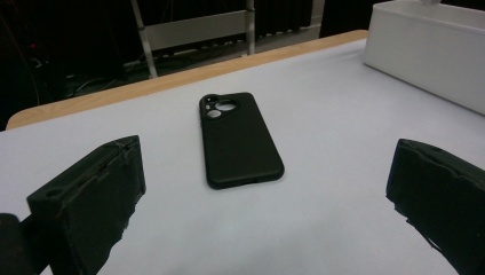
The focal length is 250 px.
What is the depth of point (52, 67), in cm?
158.4
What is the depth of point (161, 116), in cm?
33.6
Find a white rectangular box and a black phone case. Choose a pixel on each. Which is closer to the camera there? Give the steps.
White rectangular box: at (424, 47), depth ≈ 34.4 cm
Black phone case: at (243, 159), depth ≈ 25.4 cm
Comparison: 25.4 < 34.4
Closer: black phone case
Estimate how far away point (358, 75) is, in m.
0.416
